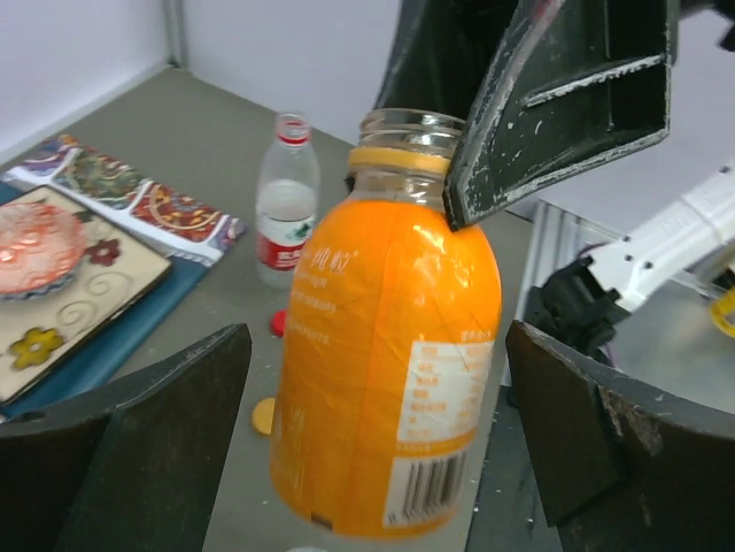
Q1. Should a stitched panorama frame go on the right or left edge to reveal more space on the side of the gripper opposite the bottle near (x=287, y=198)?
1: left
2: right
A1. 2

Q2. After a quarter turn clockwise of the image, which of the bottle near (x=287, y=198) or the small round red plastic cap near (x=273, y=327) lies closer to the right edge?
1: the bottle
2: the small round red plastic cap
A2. 1

